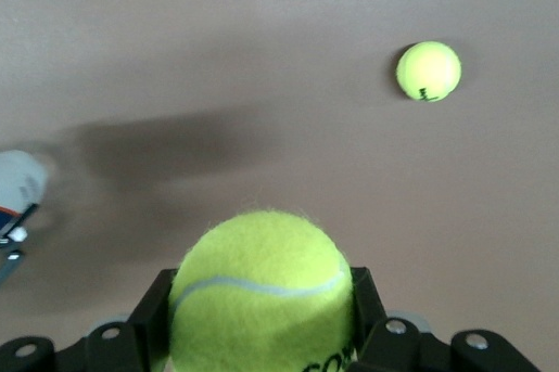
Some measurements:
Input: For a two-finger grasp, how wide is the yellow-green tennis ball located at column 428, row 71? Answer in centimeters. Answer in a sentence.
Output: Measured across, the yellow-green tennis ball located at column 428, row 71 comes to 6.7 cm.
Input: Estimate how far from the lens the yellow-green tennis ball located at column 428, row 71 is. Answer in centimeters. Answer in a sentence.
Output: From the lens, the yellow-green tennis ball located at column 428, row 71 is about 45.1 cm away.
